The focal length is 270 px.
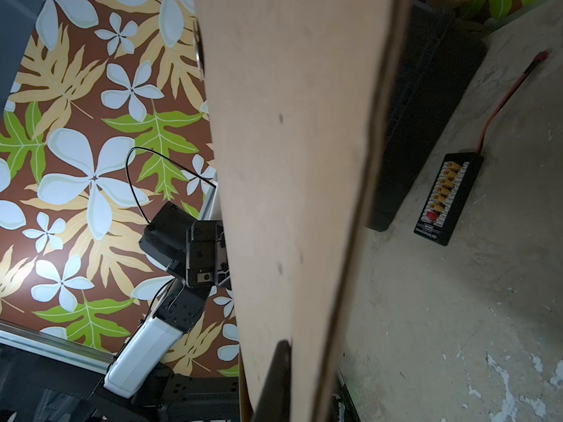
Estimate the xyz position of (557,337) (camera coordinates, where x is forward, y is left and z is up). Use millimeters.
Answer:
(254, -263, -112)

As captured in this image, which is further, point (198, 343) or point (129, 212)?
point (198, 343)

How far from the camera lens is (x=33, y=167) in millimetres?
698

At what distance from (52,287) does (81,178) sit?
28.1 centimetres

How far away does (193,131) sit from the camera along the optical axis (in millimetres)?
729

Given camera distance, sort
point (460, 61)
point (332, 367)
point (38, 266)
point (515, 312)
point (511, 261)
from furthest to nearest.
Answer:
point (38, 266) > point (460, 61) > point (511, 261) > point (515, 312) > point (332, 367)

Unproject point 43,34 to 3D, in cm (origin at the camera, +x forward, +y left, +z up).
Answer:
(66.2, 57.3, 39.9)

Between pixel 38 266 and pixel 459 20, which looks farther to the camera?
pixel 38 266

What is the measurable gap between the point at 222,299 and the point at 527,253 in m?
0.695

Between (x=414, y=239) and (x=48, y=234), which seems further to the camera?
(x=48, y=234)

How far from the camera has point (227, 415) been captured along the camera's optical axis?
493mm

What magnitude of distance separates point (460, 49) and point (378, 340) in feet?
1.698

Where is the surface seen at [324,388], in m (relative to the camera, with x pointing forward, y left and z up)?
(0.067, -0.011, -0.040)

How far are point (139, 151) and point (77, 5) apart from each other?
1.152 feet

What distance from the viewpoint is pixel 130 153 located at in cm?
71.5

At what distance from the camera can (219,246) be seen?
0.301 m

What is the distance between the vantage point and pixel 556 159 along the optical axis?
0.304 m

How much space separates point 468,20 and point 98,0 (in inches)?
33.66

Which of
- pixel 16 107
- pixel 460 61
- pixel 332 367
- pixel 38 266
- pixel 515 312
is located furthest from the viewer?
pixel 38 266

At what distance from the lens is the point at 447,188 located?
44.0cm

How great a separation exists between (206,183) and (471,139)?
1.995 ft

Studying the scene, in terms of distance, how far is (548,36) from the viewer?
1.206 ft

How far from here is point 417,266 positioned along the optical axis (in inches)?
18.63
